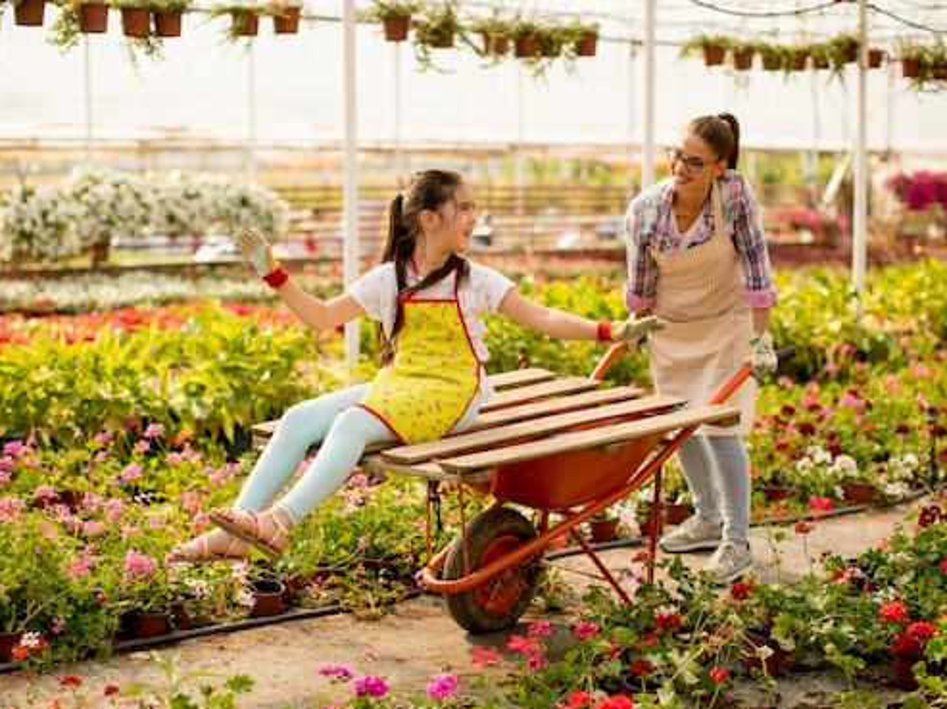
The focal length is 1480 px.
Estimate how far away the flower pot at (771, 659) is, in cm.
392.0
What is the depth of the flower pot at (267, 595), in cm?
436.7
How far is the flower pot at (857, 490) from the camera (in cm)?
591.0
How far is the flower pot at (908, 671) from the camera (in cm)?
378.3
